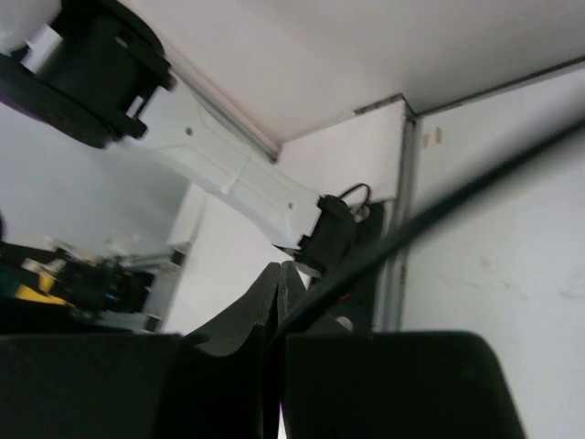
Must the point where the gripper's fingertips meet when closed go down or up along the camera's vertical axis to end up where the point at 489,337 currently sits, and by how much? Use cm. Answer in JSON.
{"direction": "down", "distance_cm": 9.6}

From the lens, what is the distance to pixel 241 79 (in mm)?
641

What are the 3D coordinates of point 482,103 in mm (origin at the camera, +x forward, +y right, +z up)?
(496, 260, 164)

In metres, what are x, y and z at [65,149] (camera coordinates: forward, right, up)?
(1.088, -0.697, 0.221)

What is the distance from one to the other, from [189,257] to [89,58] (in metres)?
0.585

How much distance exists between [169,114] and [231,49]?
1.147ft

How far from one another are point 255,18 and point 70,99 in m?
0.359

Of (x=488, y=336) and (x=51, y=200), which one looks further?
(x=51, y=200)

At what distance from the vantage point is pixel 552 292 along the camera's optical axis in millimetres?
341

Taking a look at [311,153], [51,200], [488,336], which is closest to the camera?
[488,336]

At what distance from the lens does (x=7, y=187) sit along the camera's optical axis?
4.233ft

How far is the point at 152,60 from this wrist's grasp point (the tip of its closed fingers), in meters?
0.222

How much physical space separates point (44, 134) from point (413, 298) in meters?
1.117

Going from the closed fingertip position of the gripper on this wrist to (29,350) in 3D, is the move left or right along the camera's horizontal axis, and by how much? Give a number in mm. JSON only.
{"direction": "left", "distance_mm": 19}

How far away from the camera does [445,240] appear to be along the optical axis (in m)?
0.437

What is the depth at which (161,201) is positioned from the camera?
1.270 meters

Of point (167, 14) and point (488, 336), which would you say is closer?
point (488, 336)

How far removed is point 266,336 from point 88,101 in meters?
0.264

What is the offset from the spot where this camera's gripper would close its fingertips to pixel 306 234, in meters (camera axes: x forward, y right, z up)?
(0.227, 0.018, 0.006)

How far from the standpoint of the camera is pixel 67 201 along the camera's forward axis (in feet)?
4.454

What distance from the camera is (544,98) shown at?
43.9 cm

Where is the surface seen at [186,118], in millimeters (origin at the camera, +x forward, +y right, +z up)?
(306, -91, 88)

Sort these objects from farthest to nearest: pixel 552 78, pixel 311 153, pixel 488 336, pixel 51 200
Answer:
pixel 51 200
pixel 311 153
pixel 552 78
pixel 488 336

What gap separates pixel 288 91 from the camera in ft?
2.139

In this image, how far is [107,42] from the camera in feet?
0.863

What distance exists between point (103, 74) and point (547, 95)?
48.7 centimetres
